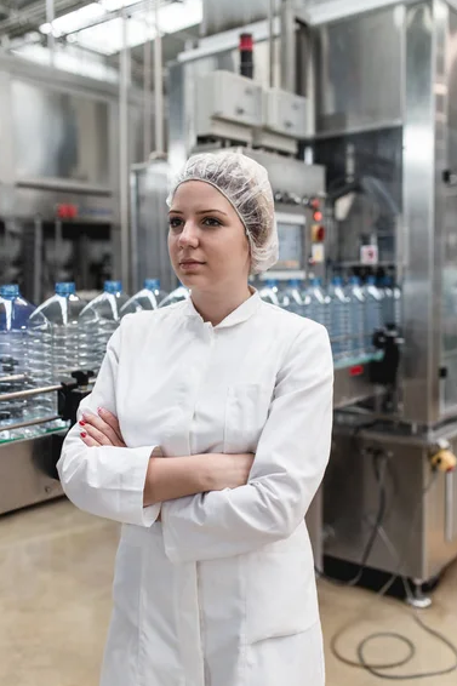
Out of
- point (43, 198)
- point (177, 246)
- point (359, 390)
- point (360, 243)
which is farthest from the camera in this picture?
point (43, 198)

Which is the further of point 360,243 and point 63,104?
point 63,104

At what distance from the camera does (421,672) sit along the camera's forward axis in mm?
2237

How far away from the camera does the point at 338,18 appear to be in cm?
271

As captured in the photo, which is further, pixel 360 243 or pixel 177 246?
pixel 360 243

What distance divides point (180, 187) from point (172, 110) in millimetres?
1894

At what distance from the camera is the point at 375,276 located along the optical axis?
284 cm

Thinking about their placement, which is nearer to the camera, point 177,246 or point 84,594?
point 177,246

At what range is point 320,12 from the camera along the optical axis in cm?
278

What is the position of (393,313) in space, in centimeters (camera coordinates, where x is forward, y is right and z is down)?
(276, 68, -12)

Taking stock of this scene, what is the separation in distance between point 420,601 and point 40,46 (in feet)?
17.5

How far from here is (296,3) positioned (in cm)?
282

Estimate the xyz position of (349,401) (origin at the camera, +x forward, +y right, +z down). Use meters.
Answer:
(2.32, 0.42, 0.20)

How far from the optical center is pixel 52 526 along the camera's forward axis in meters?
3.60

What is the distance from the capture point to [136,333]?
1.27 metres

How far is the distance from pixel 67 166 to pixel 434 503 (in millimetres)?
2480

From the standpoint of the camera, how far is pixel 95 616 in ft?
8.62

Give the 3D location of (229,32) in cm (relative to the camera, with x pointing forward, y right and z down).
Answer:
(292, 1, -137)

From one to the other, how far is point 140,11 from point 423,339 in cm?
354

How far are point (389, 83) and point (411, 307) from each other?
88cm

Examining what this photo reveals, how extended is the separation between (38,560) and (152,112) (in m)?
2.55

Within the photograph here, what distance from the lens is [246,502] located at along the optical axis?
1.05 meters

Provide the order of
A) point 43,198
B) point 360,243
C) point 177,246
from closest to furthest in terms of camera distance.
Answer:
point 177,246 → point 360,243 → point 43,198
